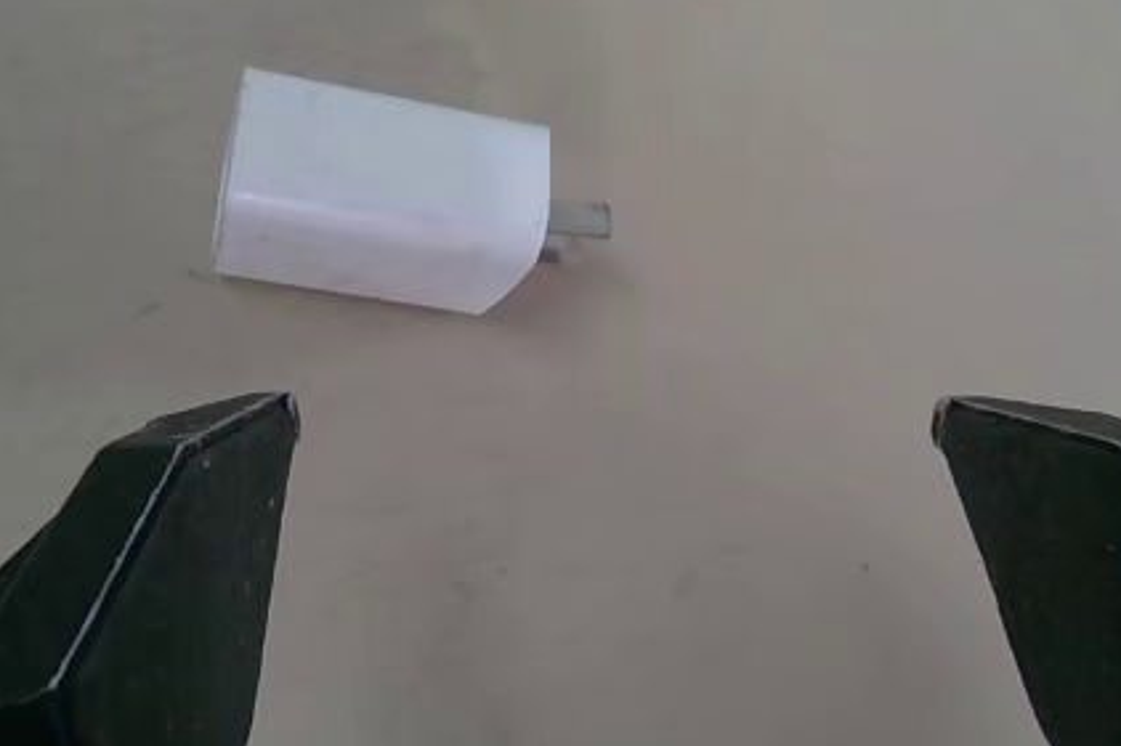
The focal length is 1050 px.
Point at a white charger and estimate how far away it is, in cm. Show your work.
Location: (383, 195)
Opposite edges: (400, 297), (431, 103)
Size in pixels = sqrt((431 - 400)^2 + (297 - 103)^2) = 196 px
Physical size: about 2.8 cm
Distance = focal length * physical size / size in pixels = 1050 * 2.8 / 196 = 15.0 cm
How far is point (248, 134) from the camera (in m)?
0.138
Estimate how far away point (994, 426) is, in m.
0.091
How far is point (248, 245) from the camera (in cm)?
14.2
